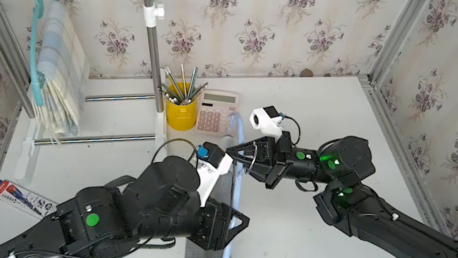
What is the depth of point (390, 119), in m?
1.185
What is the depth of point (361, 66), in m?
1.263
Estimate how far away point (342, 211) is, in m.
0.598
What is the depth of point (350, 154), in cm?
57.0
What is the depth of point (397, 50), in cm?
115.9
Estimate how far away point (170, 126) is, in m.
1.095
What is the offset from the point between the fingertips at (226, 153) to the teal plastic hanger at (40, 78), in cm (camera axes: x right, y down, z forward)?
-38.0, -14.3, 13.6
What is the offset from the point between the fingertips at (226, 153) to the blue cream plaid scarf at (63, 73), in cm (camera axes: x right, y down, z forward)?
-35.5, -16.1, 21.0
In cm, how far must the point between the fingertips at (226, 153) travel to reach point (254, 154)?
6.3
